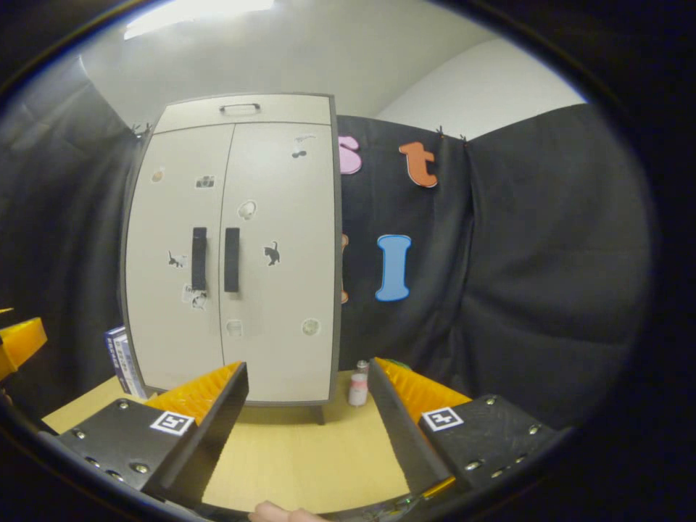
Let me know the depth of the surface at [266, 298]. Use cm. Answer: 47.8 centimetres
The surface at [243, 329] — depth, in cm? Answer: 46.4 centimetres
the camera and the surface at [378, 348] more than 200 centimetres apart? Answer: no
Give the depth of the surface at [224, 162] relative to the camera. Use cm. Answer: 45.1 centimetres
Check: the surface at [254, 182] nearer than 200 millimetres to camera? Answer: no
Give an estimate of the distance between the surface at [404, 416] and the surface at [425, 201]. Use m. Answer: 1.148 metres
